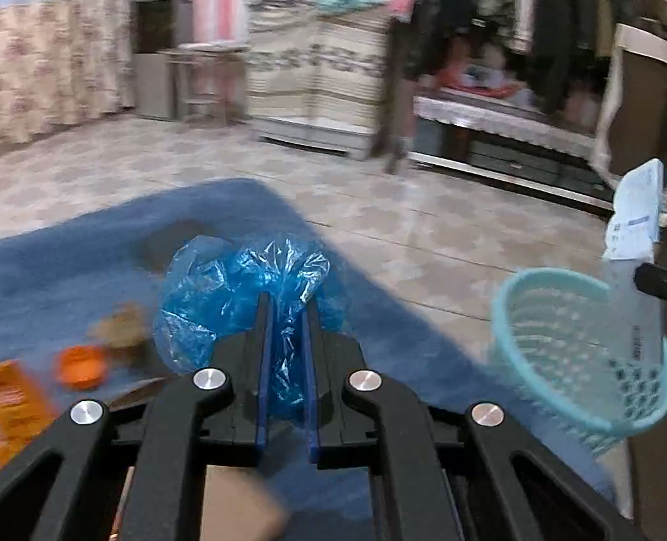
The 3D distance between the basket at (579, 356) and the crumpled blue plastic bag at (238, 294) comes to 53 cm.
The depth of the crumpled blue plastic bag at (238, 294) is 13 cm.
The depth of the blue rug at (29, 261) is 34 cm.
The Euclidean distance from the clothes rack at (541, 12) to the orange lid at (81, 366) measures 202 cm.
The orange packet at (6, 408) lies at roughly 18 cm from the camera.
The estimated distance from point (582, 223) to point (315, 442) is 215 cm.
